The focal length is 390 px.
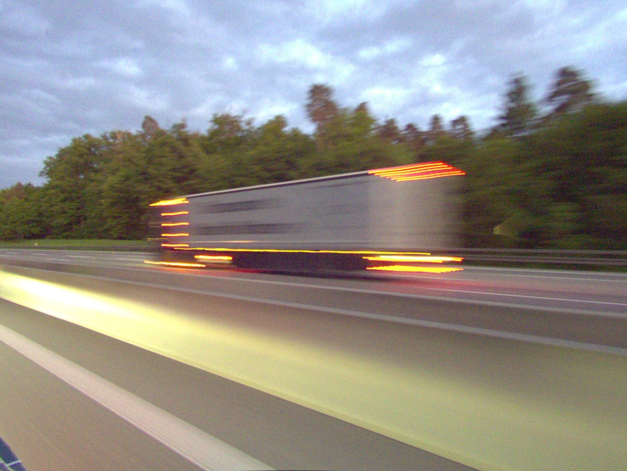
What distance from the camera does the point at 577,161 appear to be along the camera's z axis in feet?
119

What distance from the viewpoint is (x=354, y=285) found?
44.6 ft

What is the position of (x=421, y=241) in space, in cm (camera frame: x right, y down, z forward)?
(354, 18, 1308)

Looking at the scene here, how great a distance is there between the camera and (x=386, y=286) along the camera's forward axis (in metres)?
13.4

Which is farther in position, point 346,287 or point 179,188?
point 179,188

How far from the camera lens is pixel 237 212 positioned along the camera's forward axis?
735 inches

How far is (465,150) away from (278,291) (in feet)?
137

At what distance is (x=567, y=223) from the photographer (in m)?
34.4

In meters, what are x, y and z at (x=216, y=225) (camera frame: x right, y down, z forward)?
(-4.92, -0.48, 19.55)

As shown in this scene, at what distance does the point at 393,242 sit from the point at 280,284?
13.8 ft

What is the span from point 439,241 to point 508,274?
8.62m

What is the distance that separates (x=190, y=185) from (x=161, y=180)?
5509mm

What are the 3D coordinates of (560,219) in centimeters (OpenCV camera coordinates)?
(2243, -143, 3704)

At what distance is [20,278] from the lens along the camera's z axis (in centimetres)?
940

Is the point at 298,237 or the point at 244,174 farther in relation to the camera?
the point at 244,174

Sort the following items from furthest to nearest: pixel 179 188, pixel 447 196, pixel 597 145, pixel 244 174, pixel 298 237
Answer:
pixel 179 188
pixel 244 174
pixel 597 145
pixel 298 237
pixel 447 196

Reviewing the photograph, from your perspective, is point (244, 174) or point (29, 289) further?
point (244, 174)

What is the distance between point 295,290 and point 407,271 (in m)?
5.36

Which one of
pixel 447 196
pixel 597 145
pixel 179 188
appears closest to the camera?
pixel 447 196

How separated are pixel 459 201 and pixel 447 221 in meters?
0.73

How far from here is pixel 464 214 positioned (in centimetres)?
1275

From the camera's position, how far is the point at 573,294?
11406 millimetres

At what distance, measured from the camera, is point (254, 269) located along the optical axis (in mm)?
18356
